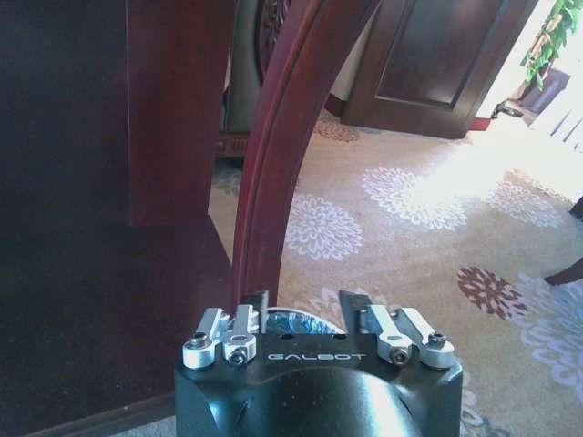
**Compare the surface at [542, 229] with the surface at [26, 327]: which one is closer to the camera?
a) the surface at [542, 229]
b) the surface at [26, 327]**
b

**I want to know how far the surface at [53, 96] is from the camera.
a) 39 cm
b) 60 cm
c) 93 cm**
b

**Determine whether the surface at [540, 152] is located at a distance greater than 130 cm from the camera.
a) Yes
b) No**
a

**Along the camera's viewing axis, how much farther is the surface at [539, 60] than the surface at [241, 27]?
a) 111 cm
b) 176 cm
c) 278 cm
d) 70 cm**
b

